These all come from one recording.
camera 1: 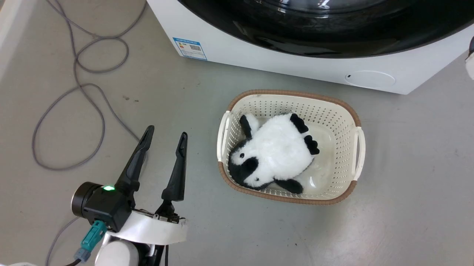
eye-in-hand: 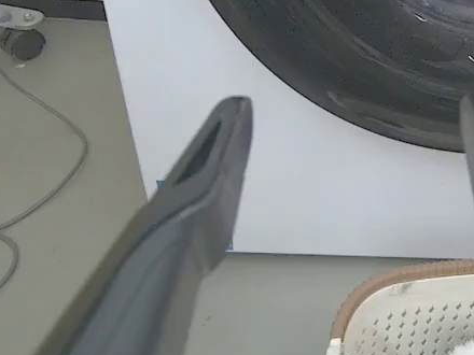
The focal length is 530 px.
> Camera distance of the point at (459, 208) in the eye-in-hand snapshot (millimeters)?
519 millimetres, roughly.
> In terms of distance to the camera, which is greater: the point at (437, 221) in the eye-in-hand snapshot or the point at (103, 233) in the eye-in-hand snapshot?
The point at (103, 233) in the eye-in-hand snapshot is the more distant one.
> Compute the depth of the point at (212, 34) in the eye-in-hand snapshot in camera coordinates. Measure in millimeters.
The point at (212, 34) in the eye-in-hand snapshot sits about 417 millimetres away.
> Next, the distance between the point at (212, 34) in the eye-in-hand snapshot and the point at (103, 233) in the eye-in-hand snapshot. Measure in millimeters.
Around 362 millimetres.
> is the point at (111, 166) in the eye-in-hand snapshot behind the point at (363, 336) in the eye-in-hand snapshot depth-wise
yes
